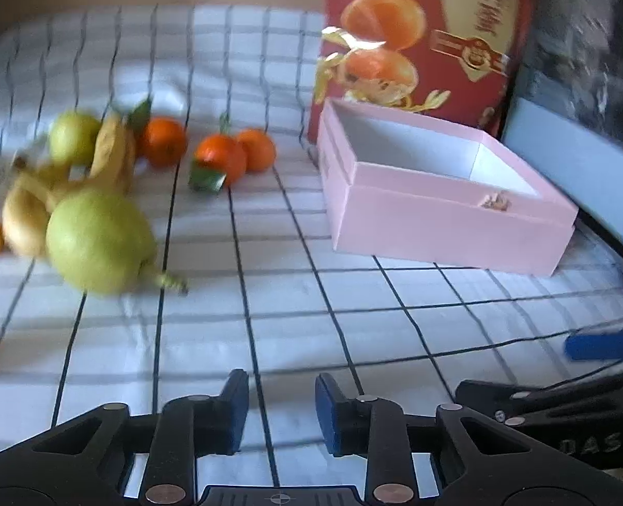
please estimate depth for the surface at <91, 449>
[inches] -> 2.4
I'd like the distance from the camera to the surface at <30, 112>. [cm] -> 35.0
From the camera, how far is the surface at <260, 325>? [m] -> 0.201
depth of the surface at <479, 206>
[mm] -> 256
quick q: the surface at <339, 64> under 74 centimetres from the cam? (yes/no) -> Yes
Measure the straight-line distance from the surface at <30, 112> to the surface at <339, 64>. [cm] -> 36.8
